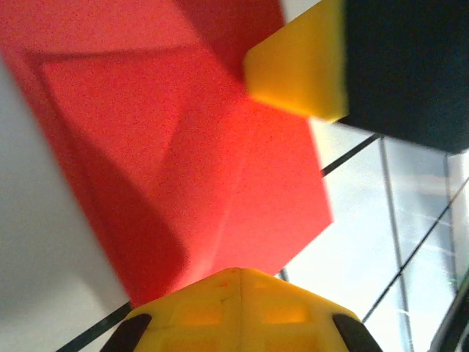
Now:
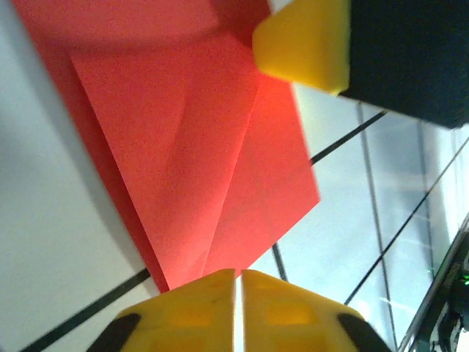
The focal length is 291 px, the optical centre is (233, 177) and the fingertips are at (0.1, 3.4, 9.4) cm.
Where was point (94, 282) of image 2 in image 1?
[63, 324]
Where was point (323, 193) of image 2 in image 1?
[336, 210]
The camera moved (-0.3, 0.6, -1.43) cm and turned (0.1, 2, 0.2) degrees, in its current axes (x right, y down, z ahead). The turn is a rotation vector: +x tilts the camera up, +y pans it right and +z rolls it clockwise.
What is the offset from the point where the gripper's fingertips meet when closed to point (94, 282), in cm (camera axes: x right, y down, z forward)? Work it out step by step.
In image 1: (63, 324)
Lens distortion: small
Without the rotation = (63, 324) rotated by (-0.1, -2, -0.2) degrees = (49, 328)
Shift in y = 328 - 282 = 46 px
Pixels from centre = 328 - 177 = 151 px
Depth = (focal length * move down - pixels from centre * move ahead) / shift = (291 * 0.6 - 151 * (-1.43)) / 46 = (174.6 - (-215.93)) / 46 = 390.53 / 46 = 8.5 cm
Right of the camera = (x - centre x) * depth / focal length = (94 - 233) * 8.5 / 291 = -4.1 cm
Down from the camera = (y - centre y) * depth / focal length = (282 - 177) * 8.5 / 291 = 3.1 cm
Offset = (right, down, depth) - fingertips = (-4.1, 3.1, 8.5) - (0.1, 3.4, 9.4) = (-4.2, -0.3, -0.9) cm
Would closing now pinch that exact spot? maybe
